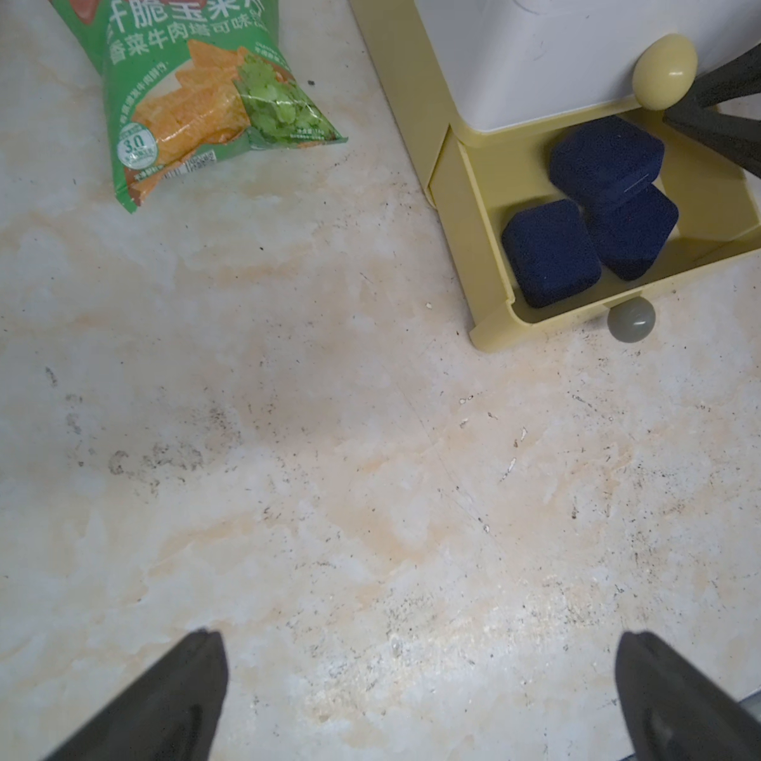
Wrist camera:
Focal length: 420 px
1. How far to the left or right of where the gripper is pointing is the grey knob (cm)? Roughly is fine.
right 14
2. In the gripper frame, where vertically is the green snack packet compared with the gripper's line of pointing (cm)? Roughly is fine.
up 12
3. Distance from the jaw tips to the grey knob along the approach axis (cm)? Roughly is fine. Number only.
20
